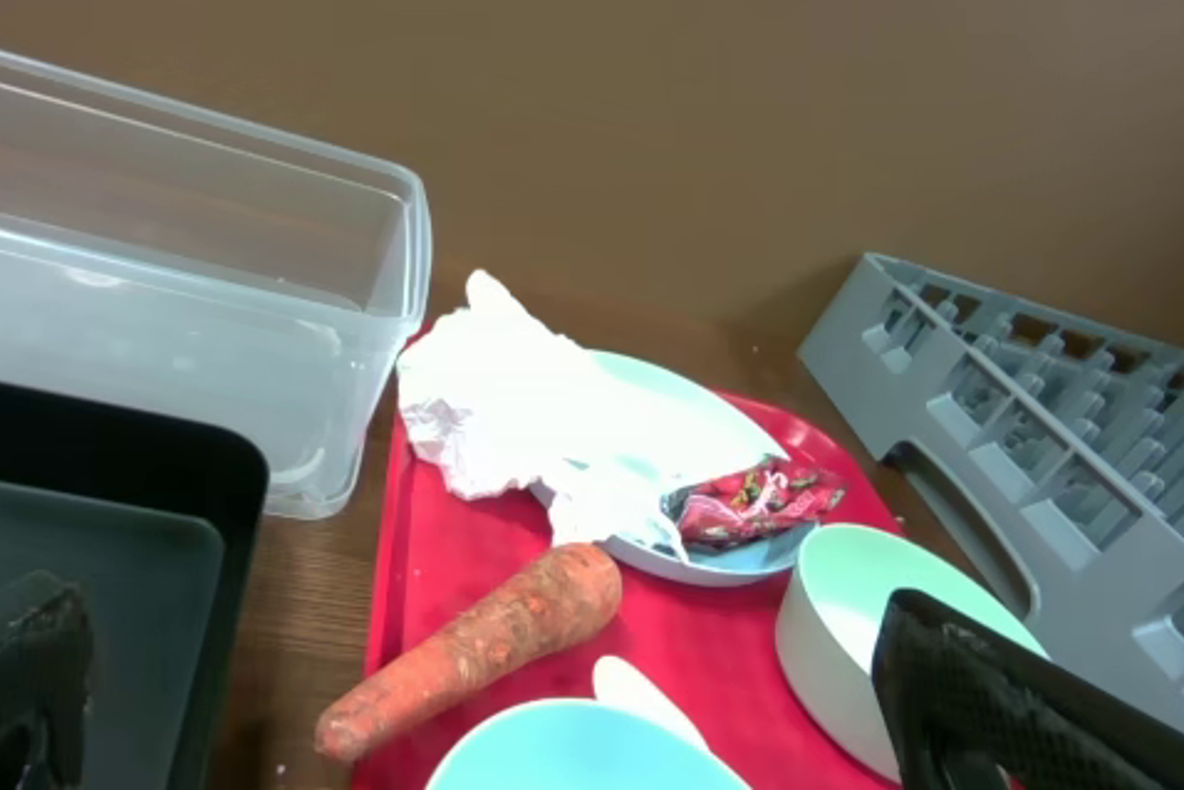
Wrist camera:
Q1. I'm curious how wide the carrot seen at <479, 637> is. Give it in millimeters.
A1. 25 mm.

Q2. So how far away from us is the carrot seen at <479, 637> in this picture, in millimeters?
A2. 274 mm.

